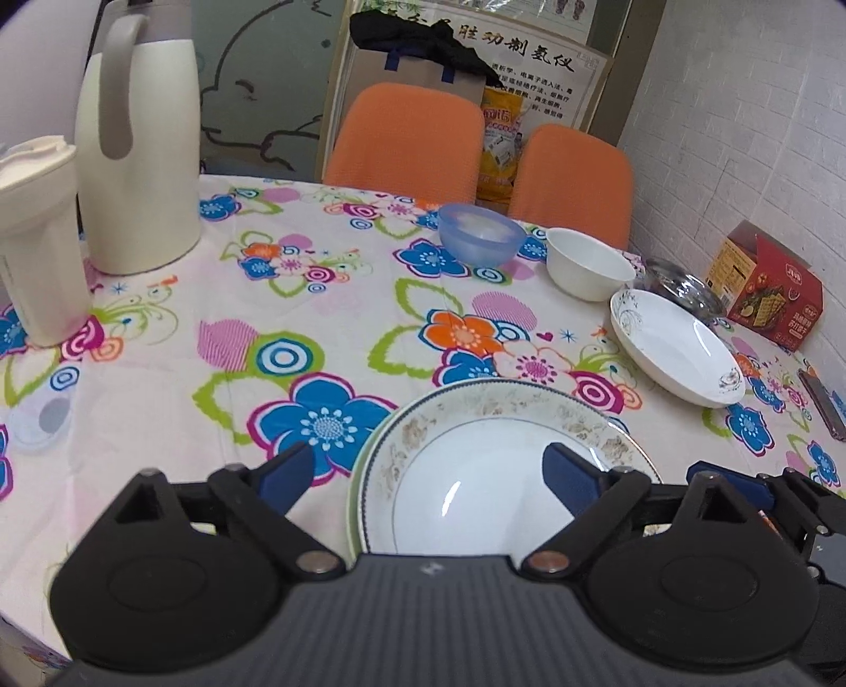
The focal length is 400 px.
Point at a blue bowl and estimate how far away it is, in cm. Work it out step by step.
Location: (474, 242)
Endpoints: (438, 219), (515, 253)
Size in the image = √((515 − 438)² + (253 − 219)²) = 84 px
Actual size ≈ 8.6 cm
Depth = focal length × actual size ÷ size in the image = 400 × 8.6 ÷ 84 = 41.0 cm
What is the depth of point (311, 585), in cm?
5.2
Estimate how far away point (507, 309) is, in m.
0.371
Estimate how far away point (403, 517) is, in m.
0.174
